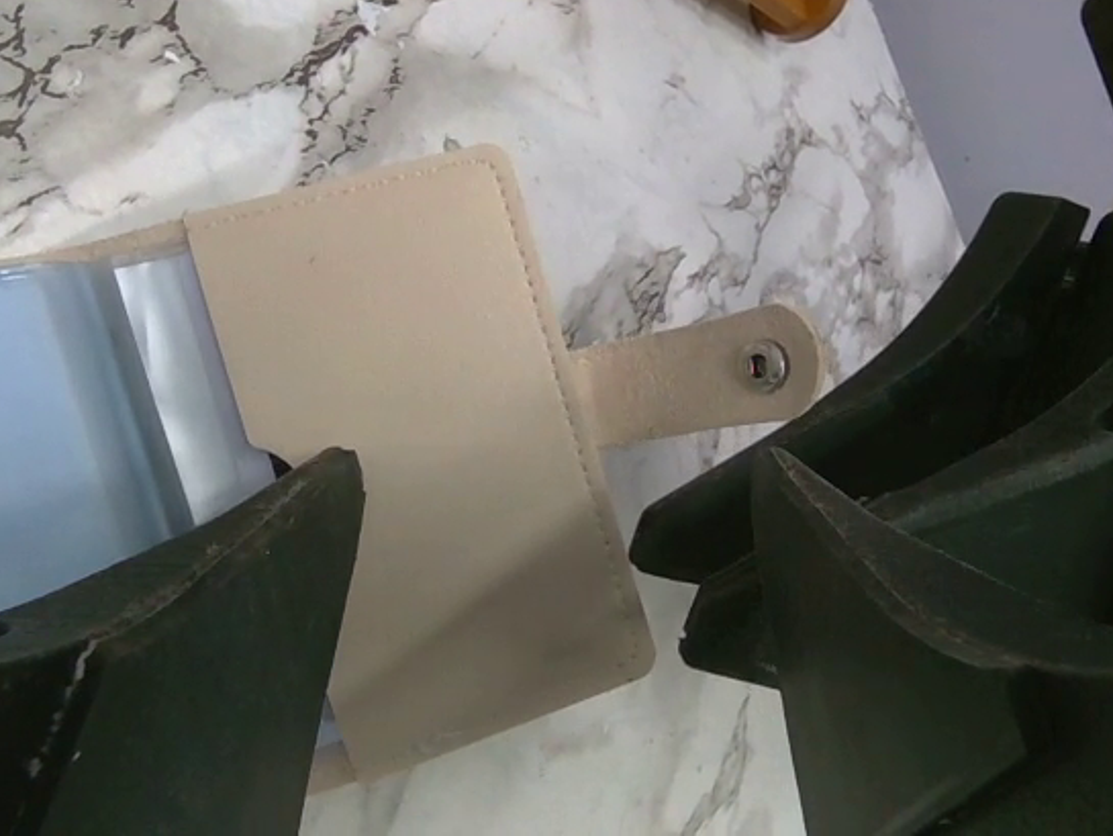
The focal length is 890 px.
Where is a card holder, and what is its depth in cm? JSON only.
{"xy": [438, 389], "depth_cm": 15.7}
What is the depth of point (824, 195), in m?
0.401
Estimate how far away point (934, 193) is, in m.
0.527
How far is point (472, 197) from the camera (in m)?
0.159
